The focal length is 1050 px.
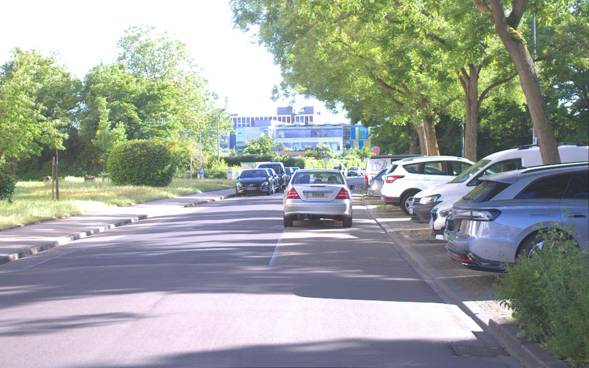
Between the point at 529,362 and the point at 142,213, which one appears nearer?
the point at 529,362

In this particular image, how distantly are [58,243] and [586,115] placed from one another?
207ft

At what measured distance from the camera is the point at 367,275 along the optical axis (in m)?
15.8

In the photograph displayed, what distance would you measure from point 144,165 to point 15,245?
36277 mm

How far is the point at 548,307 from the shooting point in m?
9.12

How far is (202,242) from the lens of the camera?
22.4 metres

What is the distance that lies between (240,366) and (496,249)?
221 inches

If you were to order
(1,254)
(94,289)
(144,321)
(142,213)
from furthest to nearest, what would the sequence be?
(142,213) → (1,254) → (94,289) → (144,321)

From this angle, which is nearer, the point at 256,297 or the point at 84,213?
the point at 256,297

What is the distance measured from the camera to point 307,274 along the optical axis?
51.9 feet

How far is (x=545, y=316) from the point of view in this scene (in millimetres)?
9039

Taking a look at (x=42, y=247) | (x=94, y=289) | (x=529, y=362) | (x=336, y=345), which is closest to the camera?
(x=529, y=362)

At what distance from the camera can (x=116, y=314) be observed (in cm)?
1132

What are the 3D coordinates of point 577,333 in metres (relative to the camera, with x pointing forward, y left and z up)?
(8.00, -2.17, -1.16)

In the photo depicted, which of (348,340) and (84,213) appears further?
(84,213)

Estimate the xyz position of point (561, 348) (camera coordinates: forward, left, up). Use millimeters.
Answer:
(8014, -2049, -1276)

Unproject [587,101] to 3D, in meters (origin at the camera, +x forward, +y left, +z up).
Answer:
(78.20, -21.92, 5.79)

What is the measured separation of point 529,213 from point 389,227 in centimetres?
1480

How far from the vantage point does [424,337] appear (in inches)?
402

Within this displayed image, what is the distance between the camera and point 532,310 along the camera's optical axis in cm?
902

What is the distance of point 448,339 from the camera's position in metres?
10.1

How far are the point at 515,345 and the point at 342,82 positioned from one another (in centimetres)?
4066

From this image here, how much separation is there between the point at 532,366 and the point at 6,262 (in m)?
11.7
